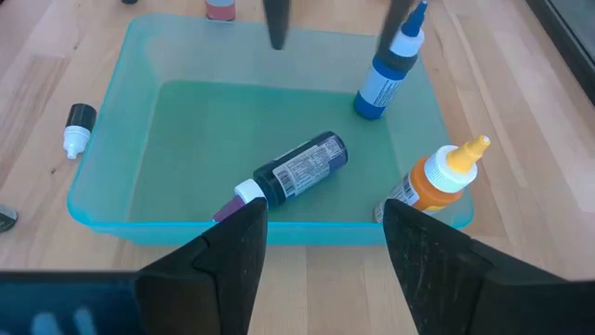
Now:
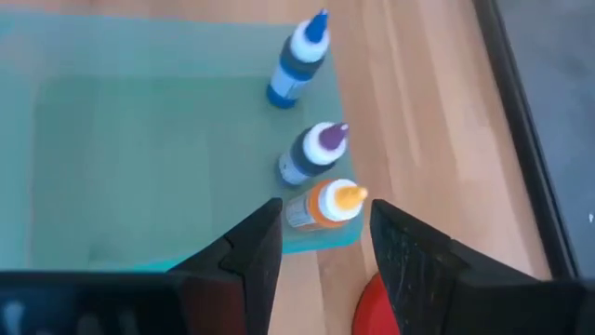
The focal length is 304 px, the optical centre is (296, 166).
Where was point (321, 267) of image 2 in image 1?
hidden
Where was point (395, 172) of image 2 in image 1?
[492, 191]
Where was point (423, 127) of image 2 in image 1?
[517, 150]
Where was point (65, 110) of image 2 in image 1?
[179, 104]
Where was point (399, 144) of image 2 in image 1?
[493, 164]
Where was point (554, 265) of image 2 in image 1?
out of view
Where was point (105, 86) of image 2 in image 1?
[213, 89]
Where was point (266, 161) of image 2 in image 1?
[353, 164]
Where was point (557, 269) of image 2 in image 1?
out of view
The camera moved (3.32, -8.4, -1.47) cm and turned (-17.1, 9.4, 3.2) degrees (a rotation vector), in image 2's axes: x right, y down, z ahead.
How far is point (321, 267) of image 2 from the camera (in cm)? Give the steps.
Match in image 1: hidden, so can't triangulate
Estimated depth ≈ 28.3 cm
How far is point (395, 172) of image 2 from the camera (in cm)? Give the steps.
Match in image 1: (492, 191)
Lens distortion: small
Corrected for the turn = (492, 191) rotated by (17.1, -9.4, -3.2) degrees = (430, 92)
Disparity in y = 92 − 172 = -80 px
Pixels from centre = 92 − 166 = -74 px
Depth = (focal length × move down − pixels from centre × move ahead) ÷ disparity = (304 × (-8.4) − (-74) × (-1.47)) ÷ (-80) = (-2553.6 − 108.78) ÷ (-80) = -2662.38 ÷ (-80) = 33.3 cm
